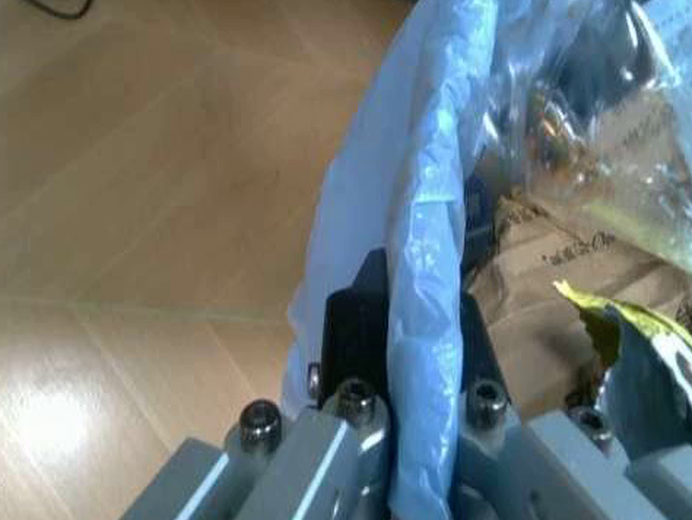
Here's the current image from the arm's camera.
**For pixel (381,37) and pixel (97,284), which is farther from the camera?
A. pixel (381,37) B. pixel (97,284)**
A.

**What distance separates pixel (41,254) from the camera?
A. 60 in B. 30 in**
B.

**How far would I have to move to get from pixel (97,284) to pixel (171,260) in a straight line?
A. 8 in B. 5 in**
B.

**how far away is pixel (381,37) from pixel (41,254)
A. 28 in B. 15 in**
A.

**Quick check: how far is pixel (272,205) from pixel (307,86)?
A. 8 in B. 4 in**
A.

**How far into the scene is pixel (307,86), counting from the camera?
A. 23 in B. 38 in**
B.

